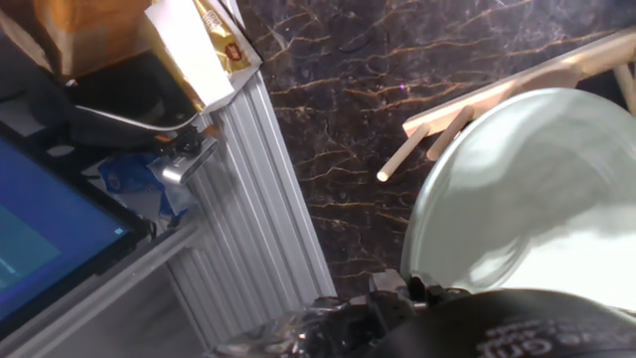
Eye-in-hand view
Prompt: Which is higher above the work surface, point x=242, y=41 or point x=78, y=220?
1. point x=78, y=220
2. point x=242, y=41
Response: 1

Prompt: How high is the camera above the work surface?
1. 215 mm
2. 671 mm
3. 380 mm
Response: 3

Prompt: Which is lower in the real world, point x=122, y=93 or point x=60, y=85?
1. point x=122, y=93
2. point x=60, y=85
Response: 1

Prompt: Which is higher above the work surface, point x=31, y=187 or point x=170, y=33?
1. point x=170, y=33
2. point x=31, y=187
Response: 2

